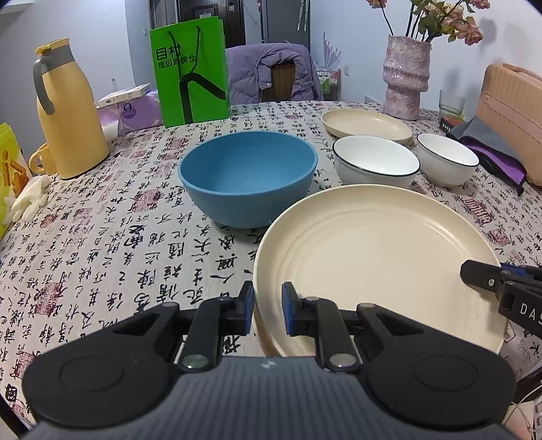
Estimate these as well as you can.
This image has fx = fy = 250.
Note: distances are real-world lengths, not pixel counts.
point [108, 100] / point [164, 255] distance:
553 millimeters
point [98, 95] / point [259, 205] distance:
3152 millimeters
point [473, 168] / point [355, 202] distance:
246 millimeters
